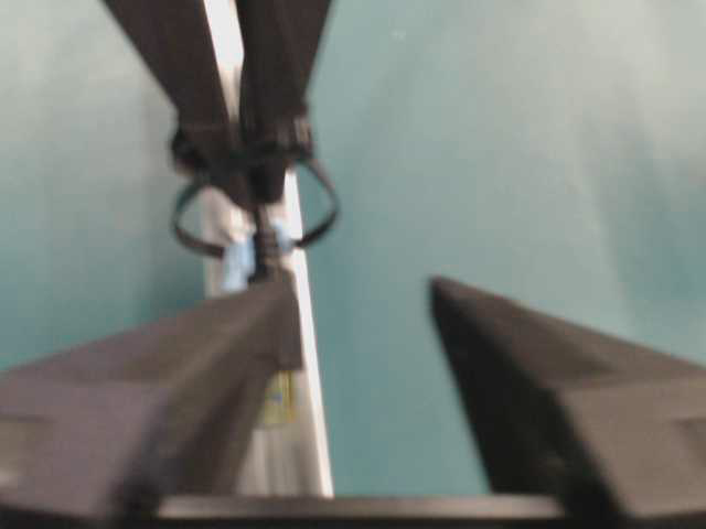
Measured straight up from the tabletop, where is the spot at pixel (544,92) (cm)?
The spot at pixel (544,92) is 0.0 cm above the tabletop.
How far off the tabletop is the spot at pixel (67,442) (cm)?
Measured up from the tabletop, the spot at pixel (67,442) is at 16.7 cm.
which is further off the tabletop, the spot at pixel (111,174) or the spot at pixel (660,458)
Of the spot at pixel (111,174) and the spot at pixel (660,458), the spot at pixel (660,458) is higher.
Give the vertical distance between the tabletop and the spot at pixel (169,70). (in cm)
Relative to the tabletop, the height of the spot at pixel (169,70) is 10.0 cm.
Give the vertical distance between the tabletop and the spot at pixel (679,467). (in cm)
The spot at pixel (679,467) is 17.2 cm above the tabletop.
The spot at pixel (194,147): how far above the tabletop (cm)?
Relative to the tabletop, the height of the spot at pixel (194,147) is 8.0 cm.
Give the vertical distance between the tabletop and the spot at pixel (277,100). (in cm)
The spot at pixel (277,100) is 8.6 cm above the tabletop.
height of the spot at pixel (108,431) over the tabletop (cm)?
Relative to the tabletop, the height of the spot at pixel (108,431) is 16.6 cm.
